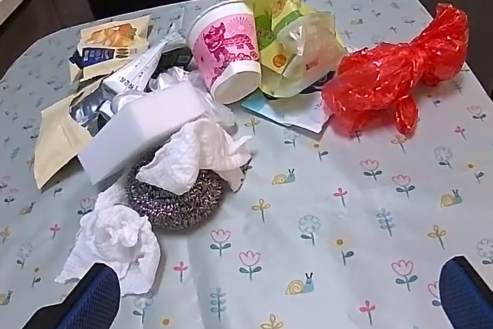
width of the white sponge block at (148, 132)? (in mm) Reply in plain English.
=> A gripper closing on the white sponge block at (148, 132) needs an opening of about 37 mm.
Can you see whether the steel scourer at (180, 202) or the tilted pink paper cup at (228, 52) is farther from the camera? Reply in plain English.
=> Between the steel scourer at (180, 202) and the tilted pink paper cup at (228, 52), the object deeper in the scene is the tilted pink paper cup.
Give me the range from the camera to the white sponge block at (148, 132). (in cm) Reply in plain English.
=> The camera sees the white sponge block at (148, 132) at a depth of 26.3 cm.
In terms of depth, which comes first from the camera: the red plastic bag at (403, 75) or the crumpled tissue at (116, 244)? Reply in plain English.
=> Comparing the red plastic bag at (403, 75) and the crumpled tissue at (116, 244), the smaller distance from the camera belongs to the crumpled tissue.
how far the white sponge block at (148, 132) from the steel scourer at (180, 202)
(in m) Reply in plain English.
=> distance from the white sponge block at (148, 132) to the steel scourer at (180, 202) is roughly 0.059 m
